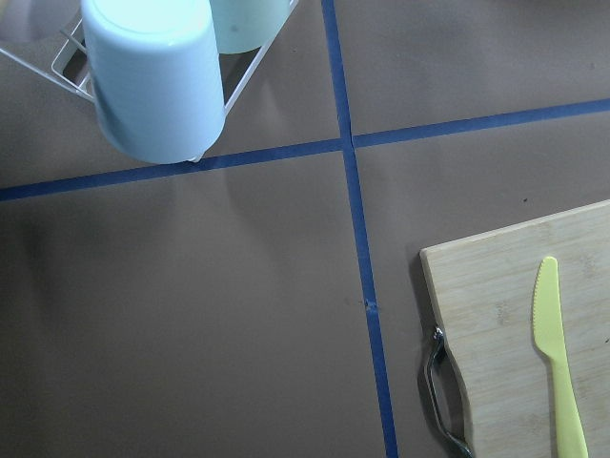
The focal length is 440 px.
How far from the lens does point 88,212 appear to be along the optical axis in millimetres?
351

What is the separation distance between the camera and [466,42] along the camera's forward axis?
35.3 centimetres

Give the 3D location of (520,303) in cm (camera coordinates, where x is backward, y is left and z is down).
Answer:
(-34.8, -16.9, 5.7)

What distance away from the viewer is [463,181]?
0.356 metres

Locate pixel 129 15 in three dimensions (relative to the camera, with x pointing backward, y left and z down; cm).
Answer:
(-19.4, 7.7, -9.5)

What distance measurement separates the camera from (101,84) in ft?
0.723

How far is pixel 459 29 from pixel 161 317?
0.331 m

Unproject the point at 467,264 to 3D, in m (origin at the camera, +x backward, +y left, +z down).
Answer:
(-0.347, -0.127, 0.026)

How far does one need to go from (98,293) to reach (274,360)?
0.150 meters

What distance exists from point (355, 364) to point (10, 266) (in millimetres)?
287

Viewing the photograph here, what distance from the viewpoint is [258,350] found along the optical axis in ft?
1.173

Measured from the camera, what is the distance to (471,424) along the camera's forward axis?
353mm

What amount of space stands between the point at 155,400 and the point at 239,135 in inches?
8.78

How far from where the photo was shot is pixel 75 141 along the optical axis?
13.76 inches

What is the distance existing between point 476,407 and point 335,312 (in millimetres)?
134

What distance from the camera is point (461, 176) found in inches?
14.02

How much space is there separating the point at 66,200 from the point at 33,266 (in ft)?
0.192

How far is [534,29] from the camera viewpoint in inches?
13.92
